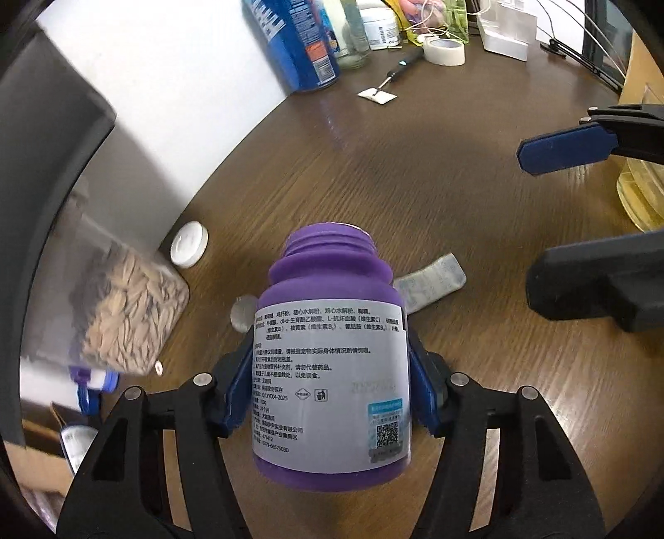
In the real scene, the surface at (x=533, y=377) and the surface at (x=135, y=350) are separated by 237 mm, point to point.
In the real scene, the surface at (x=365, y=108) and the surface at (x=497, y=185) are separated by 131 mm, point to point.
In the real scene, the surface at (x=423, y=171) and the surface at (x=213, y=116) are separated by 197 mm, point to point.
